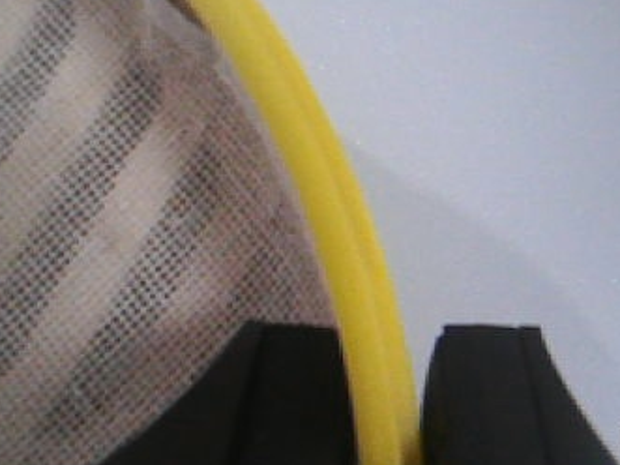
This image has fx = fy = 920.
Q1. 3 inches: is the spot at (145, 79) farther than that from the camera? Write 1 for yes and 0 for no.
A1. 1

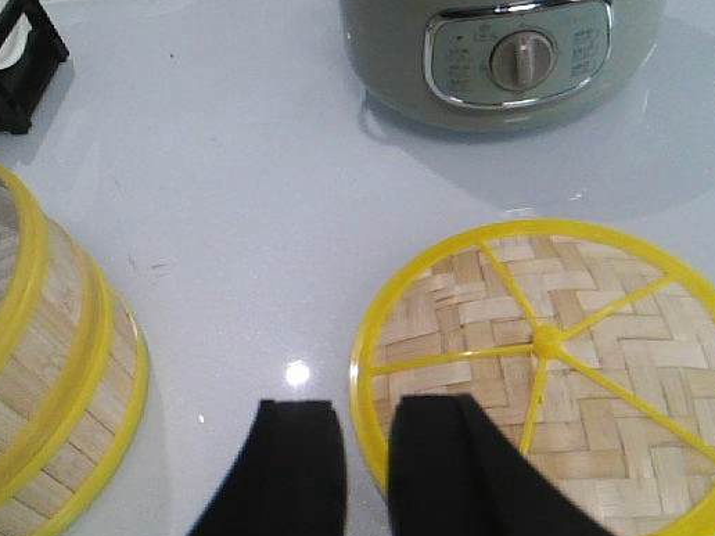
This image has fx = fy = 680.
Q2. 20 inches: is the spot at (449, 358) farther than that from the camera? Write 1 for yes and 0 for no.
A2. 0

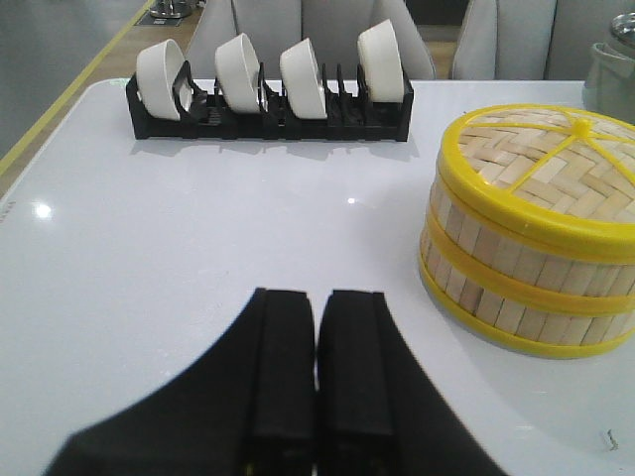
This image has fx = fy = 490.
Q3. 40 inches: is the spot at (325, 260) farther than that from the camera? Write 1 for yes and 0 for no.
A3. 0

